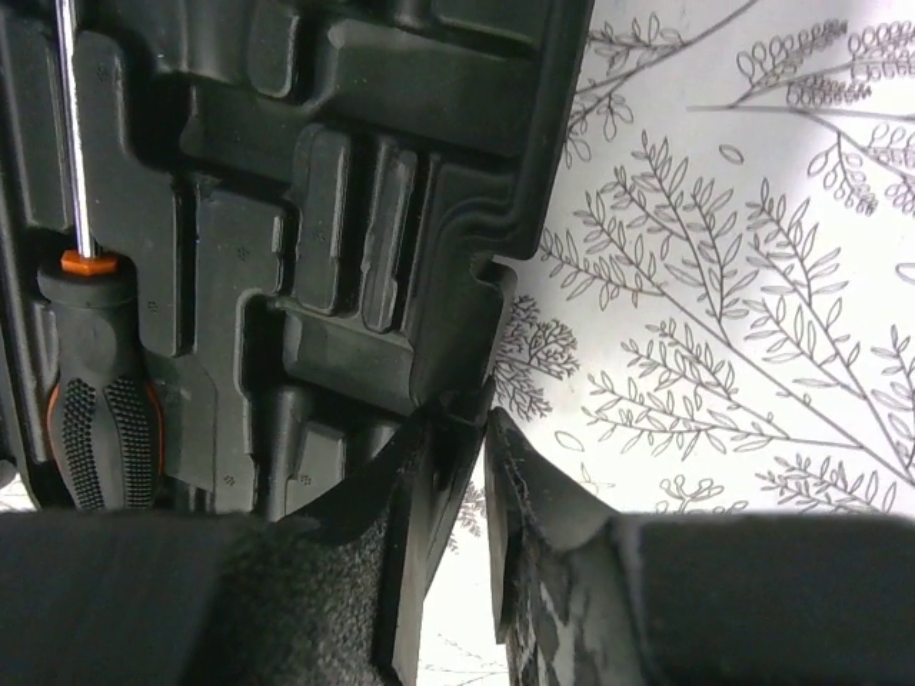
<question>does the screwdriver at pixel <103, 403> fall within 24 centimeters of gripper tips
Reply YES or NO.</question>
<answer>YES</answer>
